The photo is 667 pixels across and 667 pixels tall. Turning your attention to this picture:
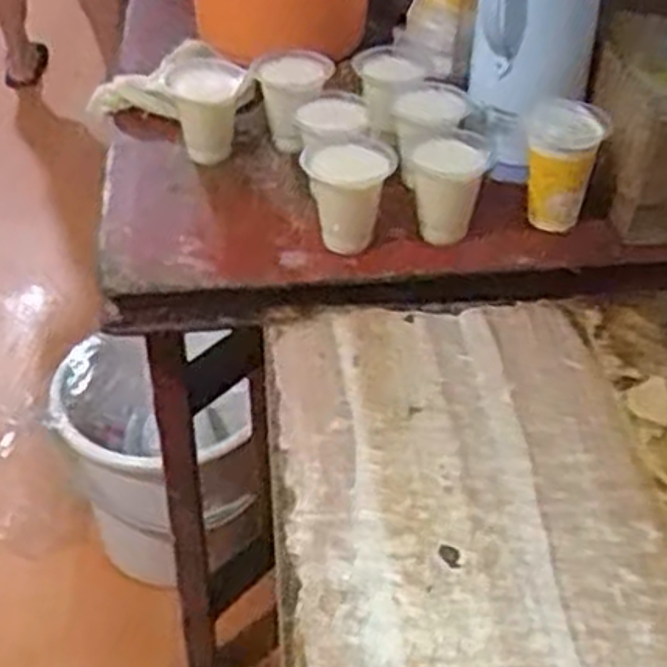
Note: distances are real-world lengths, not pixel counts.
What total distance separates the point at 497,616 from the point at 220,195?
2.072 feet

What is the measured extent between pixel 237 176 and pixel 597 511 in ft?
1.876

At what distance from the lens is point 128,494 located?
146.3 centimetres

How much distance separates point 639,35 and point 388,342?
0.429 m

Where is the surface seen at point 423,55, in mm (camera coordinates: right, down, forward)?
(113, -351, 1305)

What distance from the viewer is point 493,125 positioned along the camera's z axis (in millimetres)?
1087

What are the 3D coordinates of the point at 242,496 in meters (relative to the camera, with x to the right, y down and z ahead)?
(-0.126, 0.225, 1.464)

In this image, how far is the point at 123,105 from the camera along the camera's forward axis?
1.248m

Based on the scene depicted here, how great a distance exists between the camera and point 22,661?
4.826 feet

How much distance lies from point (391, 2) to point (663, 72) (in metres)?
0.501

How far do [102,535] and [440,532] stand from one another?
868 millimetres

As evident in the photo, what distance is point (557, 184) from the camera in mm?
1003

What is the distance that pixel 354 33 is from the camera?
1584 mm

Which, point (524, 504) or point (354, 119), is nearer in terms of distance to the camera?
point (524, 504)

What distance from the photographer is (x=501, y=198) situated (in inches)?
41.94

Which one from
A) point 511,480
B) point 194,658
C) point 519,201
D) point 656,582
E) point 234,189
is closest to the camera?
point 656,582

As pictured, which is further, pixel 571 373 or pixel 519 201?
pixel 519 201

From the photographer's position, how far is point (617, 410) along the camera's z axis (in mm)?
897

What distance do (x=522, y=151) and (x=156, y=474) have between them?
0.664 metres

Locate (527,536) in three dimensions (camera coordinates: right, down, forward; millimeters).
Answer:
(147, 154, 792)

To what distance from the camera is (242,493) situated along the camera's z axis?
4.799ft

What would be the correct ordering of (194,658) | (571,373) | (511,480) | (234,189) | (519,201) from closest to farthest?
(511,480), (571,373), (519,201), (234,189), (194,658)

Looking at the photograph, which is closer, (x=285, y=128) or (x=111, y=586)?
(x=285, y=128)
